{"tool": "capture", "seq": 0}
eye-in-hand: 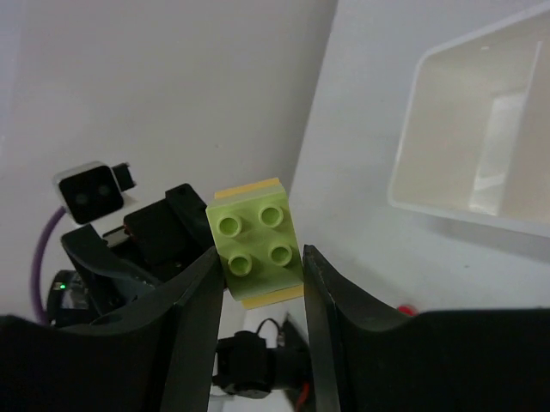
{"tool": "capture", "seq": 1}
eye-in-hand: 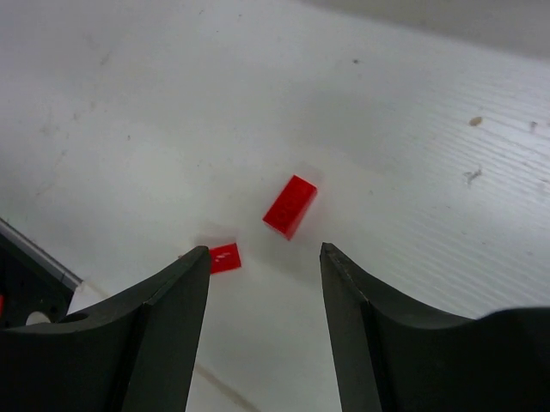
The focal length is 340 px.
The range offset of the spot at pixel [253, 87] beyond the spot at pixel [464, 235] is 4cm.
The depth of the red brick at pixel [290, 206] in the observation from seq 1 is 19cm.
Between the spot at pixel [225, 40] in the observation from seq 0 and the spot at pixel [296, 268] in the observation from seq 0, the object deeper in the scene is the spot at pixel [225, 40] in the observation from seq 0.
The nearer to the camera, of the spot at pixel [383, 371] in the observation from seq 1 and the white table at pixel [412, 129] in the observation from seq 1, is the spot at pixel [383, 371] in the observation from seq 1.
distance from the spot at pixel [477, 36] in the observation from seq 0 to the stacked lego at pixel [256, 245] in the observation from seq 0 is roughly 24cm
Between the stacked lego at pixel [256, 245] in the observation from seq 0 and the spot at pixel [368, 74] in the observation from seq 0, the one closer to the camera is the stacked lego at pixel [256, 245] in the observation from seq 0.
